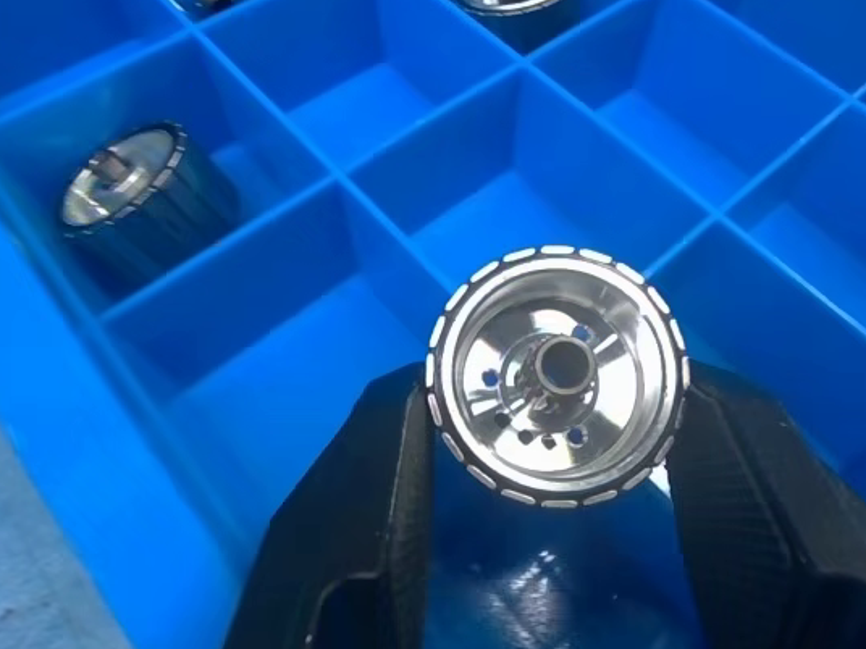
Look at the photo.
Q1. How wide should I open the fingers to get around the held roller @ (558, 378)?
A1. ~1.5 inches

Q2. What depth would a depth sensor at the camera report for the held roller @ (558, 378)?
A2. ~3.7 inches

